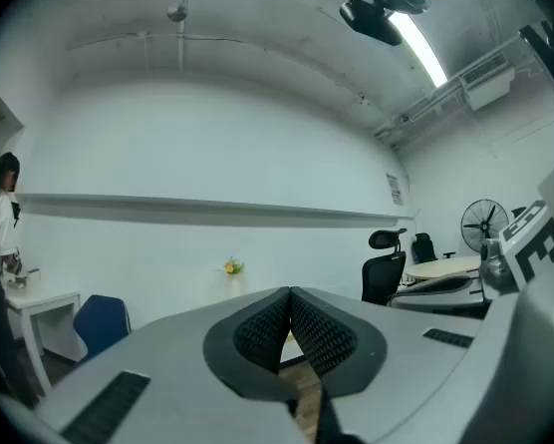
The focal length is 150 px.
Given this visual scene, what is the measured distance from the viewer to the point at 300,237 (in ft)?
4.769

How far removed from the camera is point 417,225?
231.6cm

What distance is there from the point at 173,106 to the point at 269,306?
70.13 inches

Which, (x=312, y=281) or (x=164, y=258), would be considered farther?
(x=312, y=281)

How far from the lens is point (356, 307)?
7.3 centimetres

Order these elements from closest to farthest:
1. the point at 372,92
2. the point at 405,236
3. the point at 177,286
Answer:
the point at 177,286 → the point at 372,92 → the point at 405,236

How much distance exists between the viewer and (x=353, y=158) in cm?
184.4

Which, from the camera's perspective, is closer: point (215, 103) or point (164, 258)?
point (164, 258)

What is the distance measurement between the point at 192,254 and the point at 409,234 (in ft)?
10.698

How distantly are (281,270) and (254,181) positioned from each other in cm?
81.2

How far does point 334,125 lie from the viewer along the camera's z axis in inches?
73.80

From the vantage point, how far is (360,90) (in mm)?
1566

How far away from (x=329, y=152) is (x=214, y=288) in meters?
1.860

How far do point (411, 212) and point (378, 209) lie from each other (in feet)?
4.376

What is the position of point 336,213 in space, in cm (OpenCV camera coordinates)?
(67.3, -10.0, 162.8)

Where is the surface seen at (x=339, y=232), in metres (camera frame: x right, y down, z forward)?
(0.719, 0.132, 1.654)

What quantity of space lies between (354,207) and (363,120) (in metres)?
1.803

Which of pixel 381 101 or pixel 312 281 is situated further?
pixel 381 101

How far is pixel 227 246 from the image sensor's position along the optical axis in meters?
1.191

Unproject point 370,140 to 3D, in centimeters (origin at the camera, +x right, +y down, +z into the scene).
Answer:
(169.4, -149.9, 224.2)

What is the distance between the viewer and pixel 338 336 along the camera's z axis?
6.1 cm

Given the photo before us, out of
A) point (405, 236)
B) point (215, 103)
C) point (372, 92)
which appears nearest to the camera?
point (215, 103)

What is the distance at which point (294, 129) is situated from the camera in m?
1.524
